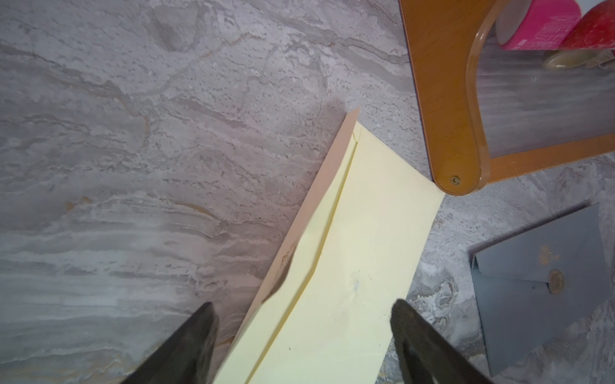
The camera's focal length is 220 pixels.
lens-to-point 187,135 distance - 13.4 cm
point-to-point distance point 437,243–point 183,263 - 19.7 cm
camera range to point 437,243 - 18.8 cm
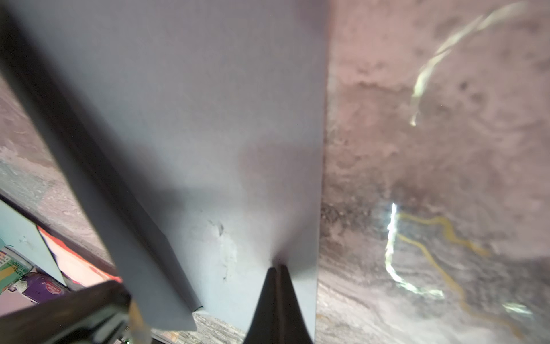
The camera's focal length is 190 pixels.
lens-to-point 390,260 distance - 7.1 cm
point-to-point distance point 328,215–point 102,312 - 8.2 cm
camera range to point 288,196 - 7.0 cm
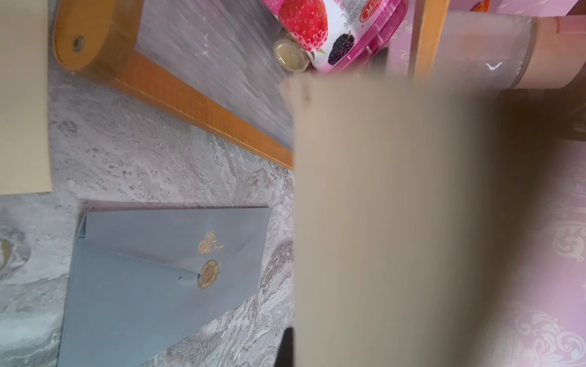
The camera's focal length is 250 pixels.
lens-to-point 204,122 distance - 17.7 cm
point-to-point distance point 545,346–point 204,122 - 70.2 cm
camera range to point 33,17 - 11.4 cm
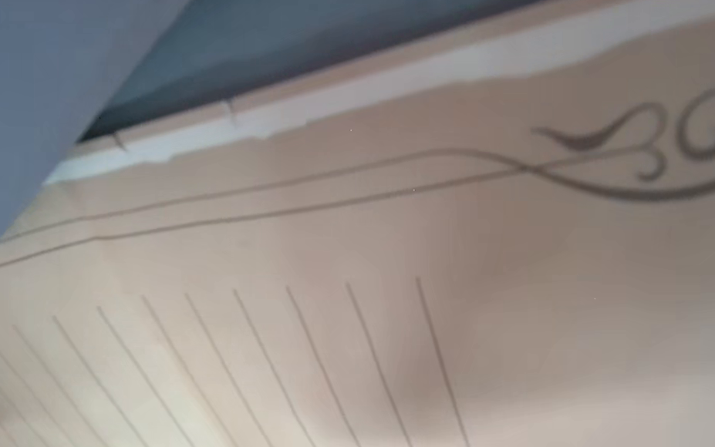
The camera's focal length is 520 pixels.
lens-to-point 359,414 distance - 10.7 cm
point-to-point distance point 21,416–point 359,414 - 10.4 cm
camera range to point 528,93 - 7.2 cm
